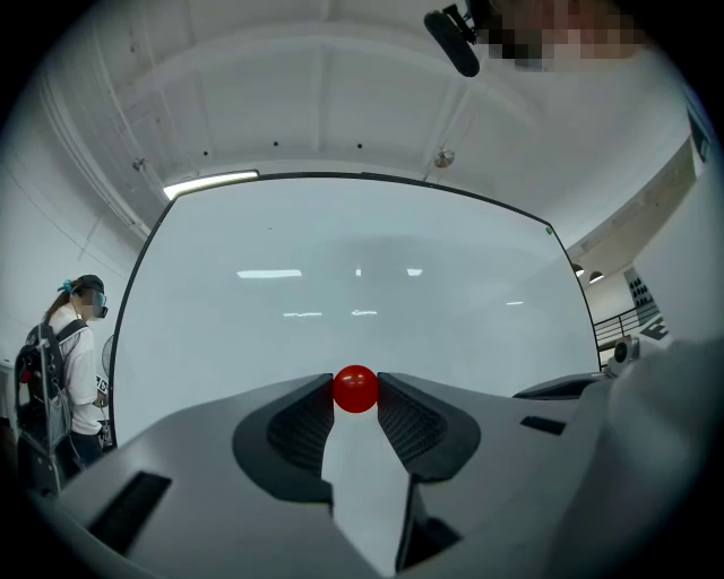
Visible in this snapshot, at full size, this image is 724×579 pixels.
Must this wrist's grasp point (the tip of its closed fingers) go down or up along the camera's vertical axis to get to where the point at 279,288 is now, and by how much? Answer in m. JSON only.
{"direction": "up", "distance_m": 0.055}

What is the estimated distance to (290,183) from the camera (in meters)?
0.283

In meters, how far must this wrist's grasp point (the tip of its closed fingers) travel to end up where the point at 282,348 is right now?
0.117

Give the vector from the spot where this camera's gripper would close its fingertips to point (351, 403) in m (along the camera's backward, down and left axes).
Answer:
(0.014, 0.018, 0.014)

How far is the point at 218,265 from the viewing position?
7.99 inches

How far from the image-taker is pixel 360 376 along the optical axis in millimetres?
99

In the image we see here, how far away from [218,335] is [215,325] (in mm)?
15

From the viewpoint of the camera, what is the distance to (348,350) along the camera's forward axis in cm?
18.4

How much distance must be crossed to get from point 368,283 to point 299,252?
10.4 cm

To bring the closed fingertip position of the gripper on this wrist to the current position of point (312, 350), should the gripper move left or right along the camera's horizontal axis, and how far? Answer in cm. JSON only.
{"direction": "left", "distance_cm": 6.2}

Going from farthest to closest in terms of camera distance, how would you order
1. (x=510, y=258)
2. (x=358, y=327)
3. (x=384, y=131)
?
(x=384, y=131)
(x=510, y=258)
(x=358, y=327)

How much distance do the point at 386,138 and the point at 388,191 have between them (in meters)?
2.201

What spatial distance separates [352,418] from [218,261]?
10.66 inches

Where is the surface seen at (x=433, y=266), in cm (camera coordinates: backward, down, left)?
(-24.4, -3.6, -10.9)

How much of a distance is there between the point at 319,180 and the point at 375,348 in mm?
315

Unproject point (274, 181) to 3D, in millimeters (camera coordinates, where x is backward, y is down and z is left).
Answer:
(-283, -215, 172)

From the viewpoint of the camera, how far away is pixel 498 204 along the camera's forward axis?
36.3cm

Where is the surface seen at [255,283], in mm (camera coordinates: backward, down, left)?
(-200, -9, 137)

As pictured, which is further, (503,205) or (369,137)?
(369,137)

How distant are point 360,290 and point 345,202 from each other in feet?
0.536

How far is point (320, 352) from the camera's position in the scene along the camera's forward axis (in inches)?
7.06

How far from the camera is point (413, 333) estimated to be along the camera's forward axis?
200 millimetres

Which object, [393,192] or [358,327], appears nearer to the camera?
[358,327]

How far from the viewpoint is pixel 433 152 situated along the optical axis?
182.9 centimetres

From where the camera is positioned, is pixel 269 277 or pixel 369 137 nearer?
pixel 269 277

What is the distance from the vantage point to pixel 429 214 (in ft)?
0.954

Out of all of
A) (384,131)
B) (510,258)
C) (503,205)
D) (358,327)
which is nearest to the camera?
(358,327)
